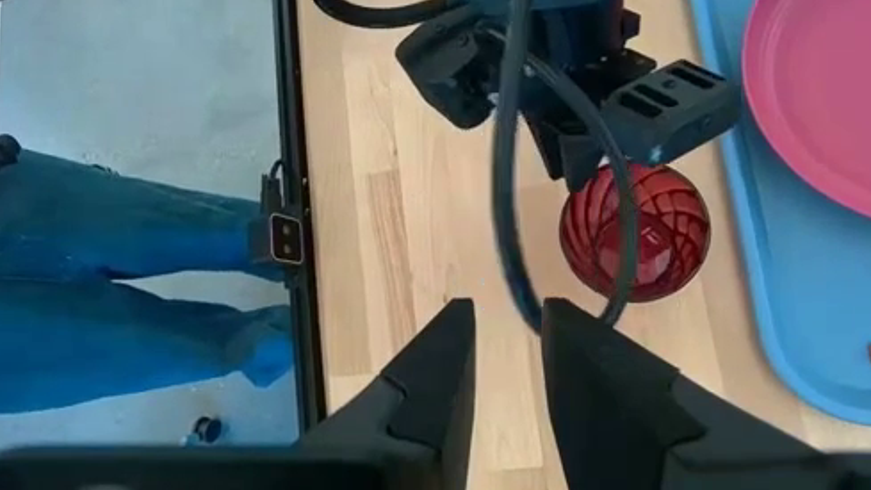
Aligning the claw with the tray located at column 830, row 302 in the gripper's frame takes 25.7 cm to the right and 13.4 cm down.
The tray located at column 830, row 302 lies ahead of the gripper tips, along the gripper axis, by 26.6 cm.
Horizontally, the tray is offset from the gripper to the right.
